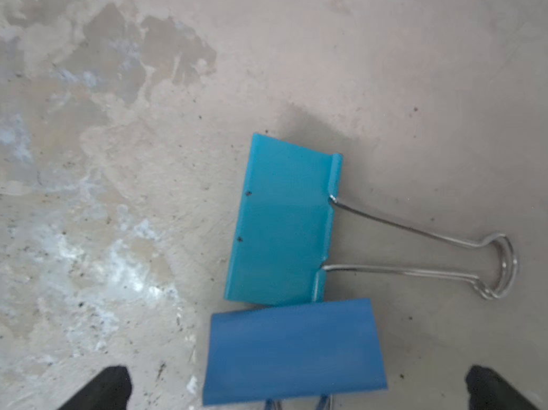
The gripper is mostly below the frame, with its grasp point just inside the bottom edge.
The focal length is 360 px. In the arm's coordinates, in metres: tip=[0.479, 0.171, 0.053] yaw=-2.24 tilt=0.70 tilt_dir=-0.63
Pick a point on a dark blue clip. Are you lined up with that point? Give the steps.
Dark blue clip: pixel (291, 350)
Spot straight below the gripper: (300, 385)
Error right in the picture: about -0.003 m
Error up in the picture: about 0.008 m
Picture right, in the arm's axes = (cos(yaw), sin(yaw)) = (cos(-2.24), sin(-2.24)) = (-0.620, -0.784)
Picture up, in the arm's axes = (-sin(yaw), cos(yaw)) = (0.784, -0.620)
Move = error right * picture right + error up * picture up = -0.003 * (-0.620, -0.784) + 0.008 * (0.784, -0.620) = (0.008, -0.003) m
New position = tip + move = (0.479, 0.171) + (0.008, -0.003) = (0.487, 0.168) m
Distance to move = sqrt(0.008^2 + (-0.003)^2) = 0.009 m
Lined up (within 0.02 m)? 0.009 < 0.02, so yes
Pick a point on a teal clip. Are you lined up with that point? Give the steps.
Teal clip: pixel (277, 221)
Spot straight below the gripper: (300, 385)
Error right in the picture: about -0.007 m
Error up in the picture: about 0.044 m
Picture right, in the arm's axes = (cos(yaw), sin(yaw)) = (cos(-2.24), sin(-2.24)) = (-0.620, -0.784)
Picture up, in the arm's axes = (-sin(yaw), cos(yaw)) = (0.784, -0.620)
Move = error right * picture right + error up * picture up = -0.007 * (-0.620, -0.784) + 0.044 * (0.784, -0.620) = (0.039, -0.022) m
New position = tip + move = (0.479, 0.171) + (0.039, -0.022) = (0.518, 0.149) m
Distance to move = sqrt(0.039^2 + (-0.022)^2) = 0.045 m
Lined up (within 0.02 m)? 0.045 >= 0.02, so no
